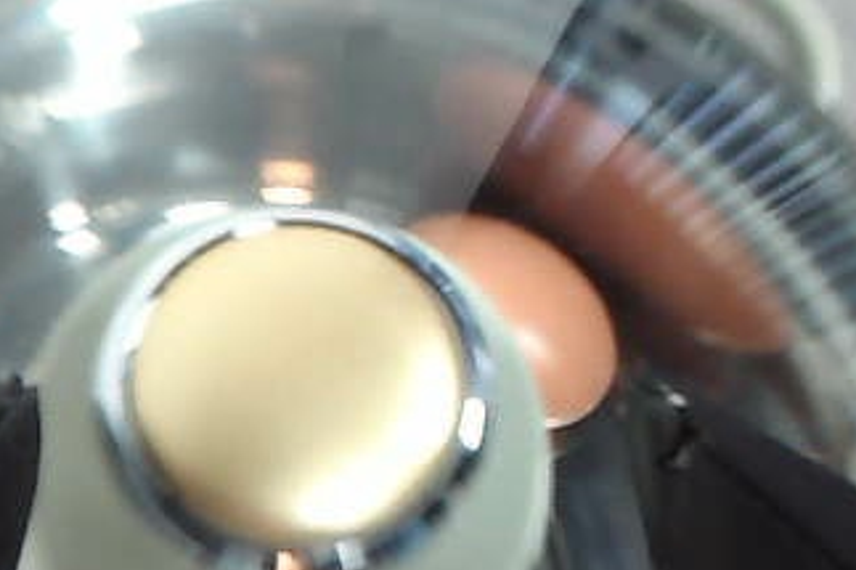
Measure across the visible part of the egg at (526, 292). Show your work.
Physical span ≈ 5.0 cm
Endpoints: (472, 215), (600, 397)
Span in pixels = √((600 − 472)² + (397 − 215)²) = 223 px
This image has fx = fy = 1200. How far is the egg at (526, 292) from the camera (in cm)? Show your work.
Distance from the camera = focal length × physical span / span in pixels = 1200 × 5.0 / 223 = 26.9 cm
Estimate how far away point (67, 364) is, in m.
0.159
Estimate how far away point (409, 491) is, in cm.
13.7
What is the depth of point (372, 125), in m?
0.271
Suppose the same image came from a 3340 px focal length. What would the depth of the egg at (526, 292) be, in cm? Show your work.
Distance from the camera = focal length × physical span / span in pixels = 3340 × 5.0 / 223 = 74.9 cm
